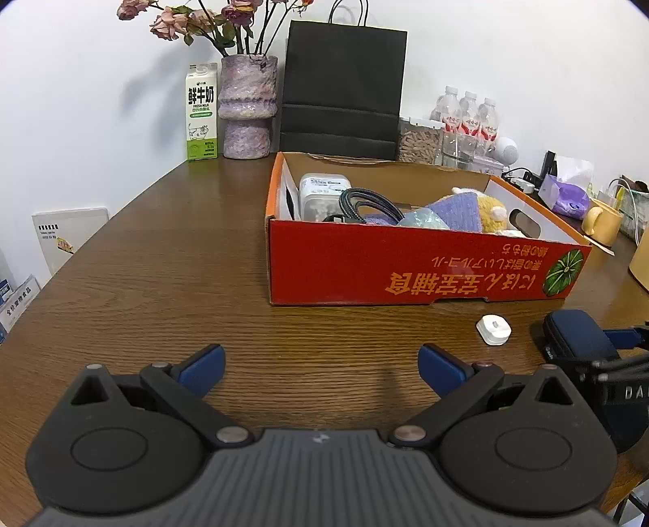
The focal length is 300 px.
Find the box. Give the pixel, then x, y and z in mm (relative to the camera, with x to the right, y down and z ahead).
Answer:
(405, 271), at (60, 0, 215)

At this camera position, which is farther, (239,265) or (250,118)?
(250,118)

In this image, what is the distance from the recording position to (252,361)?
0.184 m

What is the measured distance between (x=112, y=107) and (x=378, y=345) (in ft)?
2.999

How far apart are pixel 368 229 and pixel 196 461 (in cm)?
16.7

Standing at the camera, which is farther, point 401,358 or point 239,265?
point 239,265

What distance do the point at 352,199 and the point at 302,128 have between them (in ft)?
1.204

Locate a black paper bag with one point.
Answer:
(343, 84)

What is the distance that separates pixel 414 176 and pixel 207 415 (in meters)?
0.411

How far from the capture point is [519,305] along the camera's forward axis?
0.249 meters

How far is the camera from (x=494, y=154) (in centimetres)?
68.2

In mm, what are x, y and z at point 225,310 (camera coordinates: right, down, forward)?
(-75, 30, 222)

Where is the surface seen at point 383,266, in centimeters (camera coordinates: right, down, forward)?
(4.2, -0.3, 21.0)

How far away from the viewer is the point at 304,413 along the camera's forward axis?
15.6cm

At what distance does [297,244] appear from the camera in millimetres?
194

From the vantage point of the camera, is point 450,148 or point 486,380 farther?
point 450,148

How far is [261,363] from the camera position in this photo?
0.183m

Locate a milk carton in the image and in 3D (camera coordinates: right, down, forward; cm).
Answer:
(201,111), at (-27.2, -35.8, 56.9)

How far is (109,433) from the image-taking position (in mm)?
48

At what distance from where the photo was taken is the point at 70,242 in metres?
0.812
